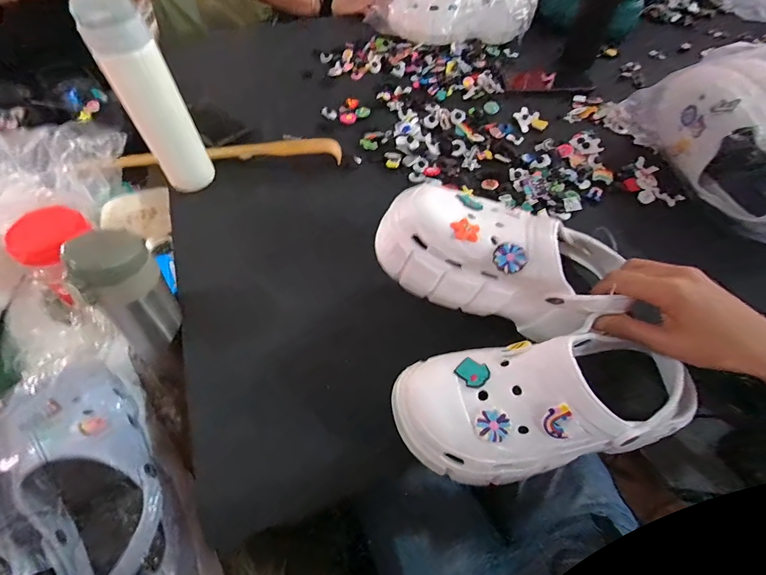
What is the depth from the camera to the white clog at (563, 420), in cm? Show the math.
Opposite edges: (396, 429), (693, 381)
Real size across the line of sight ≈ 24.0 cm
Size in the image = √((693 - 396)² + (429 - 381)²) = 301 px
Focal length ≈ 380 px
Depth = focal length · real size / size in the image = 380 · 24.0 / 301 = 30.3 cm
